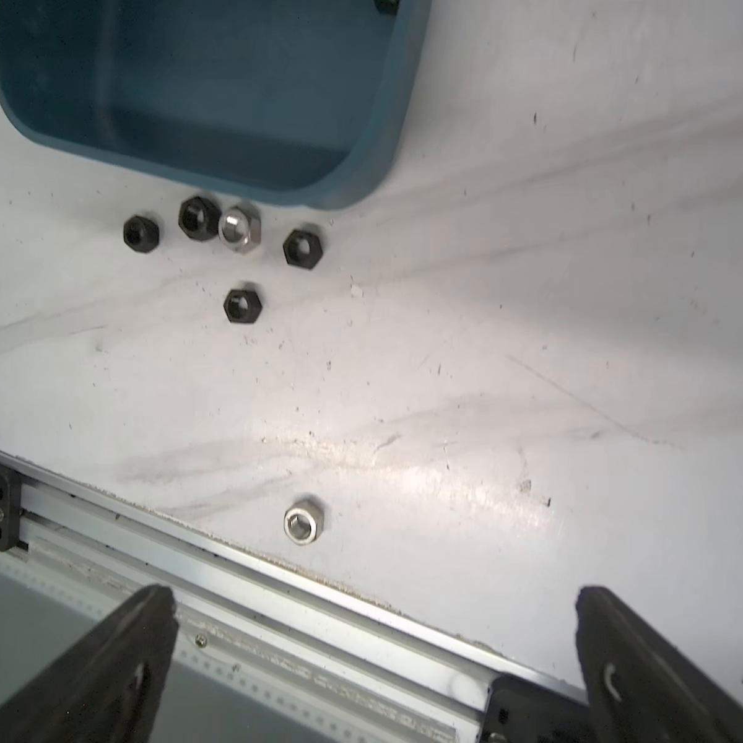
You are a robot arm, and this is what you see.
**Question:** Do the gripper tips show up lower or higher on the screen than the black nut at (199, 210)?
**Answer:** lower

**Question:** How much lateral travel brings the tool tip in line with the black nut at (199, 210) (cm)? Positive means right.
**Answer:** -12.0

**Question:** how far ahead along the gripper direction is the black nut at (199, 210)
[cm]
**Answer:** 23.0

